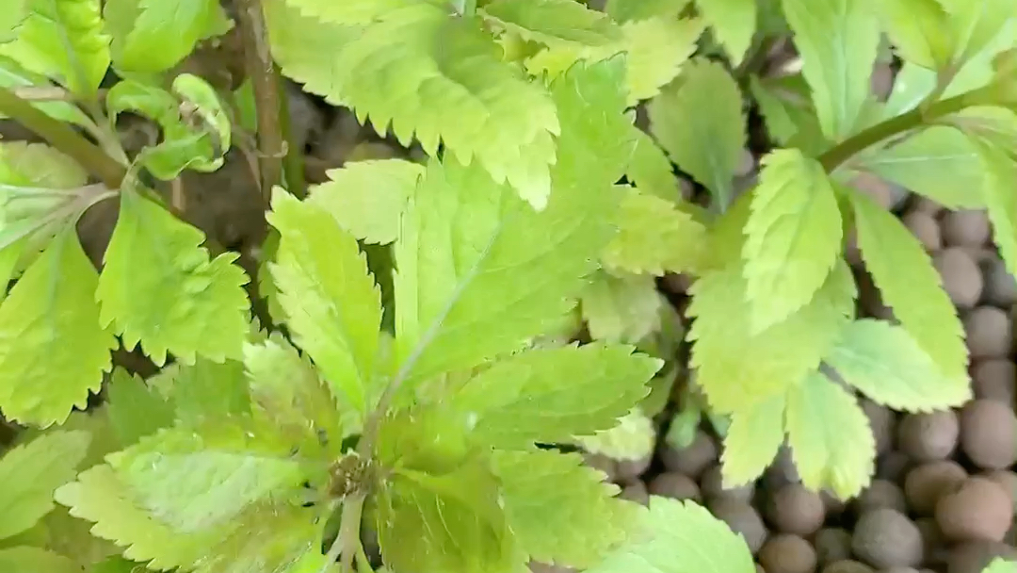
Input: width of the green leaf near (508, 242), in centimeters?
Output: It's about 3.5 cm across.
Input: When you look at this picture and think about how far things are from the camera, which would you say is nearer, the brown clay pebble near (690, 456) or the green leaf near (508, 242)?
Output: The nearer one is the green leaf.
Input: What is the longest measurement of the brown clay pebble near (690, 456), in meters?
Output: Maybe 0.015 m.
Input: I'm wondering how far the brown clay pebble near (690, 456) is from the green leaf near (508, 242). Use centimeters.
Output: I'd say 15.6 cm.
